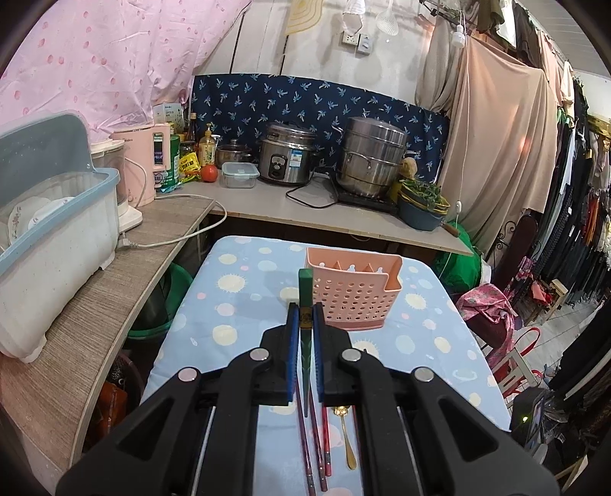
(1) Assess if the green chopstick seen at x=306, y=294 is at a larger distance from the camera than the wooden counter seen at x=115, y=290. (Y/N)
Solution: N
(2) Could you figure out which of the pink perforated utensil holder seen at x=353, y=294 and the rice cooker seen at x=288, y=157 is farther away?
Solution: the rice cooker
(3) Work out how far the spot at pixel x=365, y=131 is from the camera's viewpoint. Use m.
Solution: approximately 0.81 m
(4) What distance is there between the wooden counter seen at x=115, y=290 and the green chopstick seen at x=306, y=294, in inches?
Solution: approximately 16 in
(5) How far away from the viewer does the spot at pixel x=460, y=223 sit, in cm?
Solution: approximately 132 cm
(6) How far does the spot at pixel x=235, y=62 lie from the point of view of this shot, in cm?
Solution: approximately 96 cm
